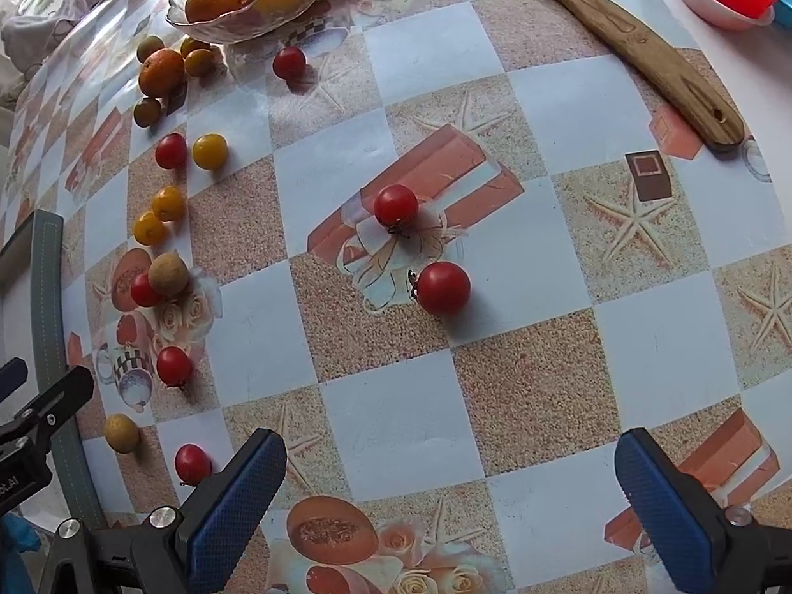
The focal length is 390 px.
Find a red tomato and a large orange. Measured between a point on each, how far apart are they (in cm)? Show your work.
Red tomato: pixel (442, 284), depth ≈ 15.7 cm
Large orange: pixel (162, 71), depth ≈ 17.6 cm
Gap across the image ≈ 25.3 cm
Depth gap = 17.6 - 15.7 = 1.9 cm
Straight-line distance = sqrt(gap across the image^2 + depth gap^2) = sqrt(25.3^2 + 1.9^2) = 25.4 cm
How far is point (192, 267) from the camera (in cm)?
19.2
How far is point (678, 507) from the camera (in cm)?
6.9
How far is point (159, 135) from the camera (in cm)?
20.0
